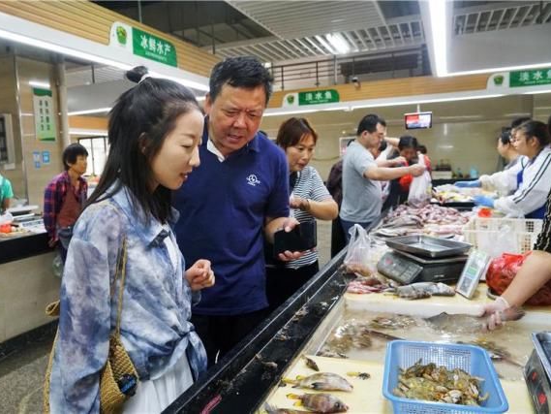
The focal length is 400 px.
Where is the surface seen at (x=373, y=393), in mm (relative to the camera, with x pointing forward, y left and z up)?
(1122, -274, -520)

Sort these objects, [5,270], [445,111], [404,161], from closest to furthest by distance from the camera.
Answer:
[5,270], [404,161], [445,111]

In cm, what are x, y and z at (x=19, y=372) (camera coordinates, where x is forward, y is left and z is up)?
(345, 215, -140)

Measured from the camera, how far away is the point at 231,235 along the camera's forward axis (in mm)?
1773

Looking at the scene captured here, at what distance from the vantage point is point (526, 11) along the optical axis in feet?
25.5

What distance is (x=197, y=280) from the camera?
1.40m

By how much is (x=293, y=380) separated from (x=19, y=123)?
267 inches

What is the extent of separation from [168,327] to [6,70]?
6.99 meters

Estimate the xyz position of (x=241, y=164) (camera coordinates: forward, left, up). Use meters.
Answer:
(1.82, 0.15, 0.19)

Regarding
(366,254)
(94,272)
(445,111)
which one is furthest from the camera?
(445,111)

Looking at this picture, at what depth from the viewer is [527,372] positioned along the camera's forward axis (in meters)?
1.14

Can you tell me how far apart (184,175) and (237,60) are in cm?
68

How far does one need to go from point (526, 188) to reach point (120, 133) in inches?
145

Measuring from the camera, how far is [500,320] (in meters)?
1.66

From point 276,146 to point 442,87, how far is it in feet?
28.2

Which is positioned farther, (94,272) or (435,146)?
(435,146)

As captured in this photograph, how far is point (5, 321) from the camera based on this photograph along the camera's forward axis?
3.83 metres

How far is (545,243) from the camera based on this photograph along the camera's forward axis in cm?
171

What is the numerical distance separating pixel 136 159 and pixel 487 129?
494 inches

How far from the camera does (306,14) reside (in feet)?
18.1

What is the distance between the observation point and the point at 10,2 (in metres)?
3.19

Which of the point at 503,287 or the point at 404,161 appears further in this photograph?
the point at 404,161

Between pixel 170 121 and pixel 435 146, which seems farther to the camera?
pixel 435 146
